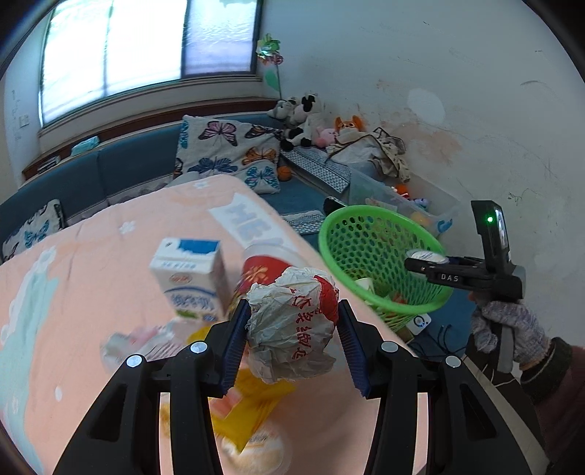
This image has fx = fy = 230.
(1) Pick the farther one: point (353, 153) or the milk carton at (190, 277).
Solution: Point (353, 153).
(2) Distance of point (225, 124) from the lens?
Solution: 102.8 cm.
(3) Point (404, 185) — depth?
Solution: 92.5 cm.
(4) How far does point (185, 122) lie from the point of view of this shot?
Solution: 95.0 cm.
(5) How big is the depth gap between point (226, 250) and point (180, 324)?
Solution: 14.0 cm.
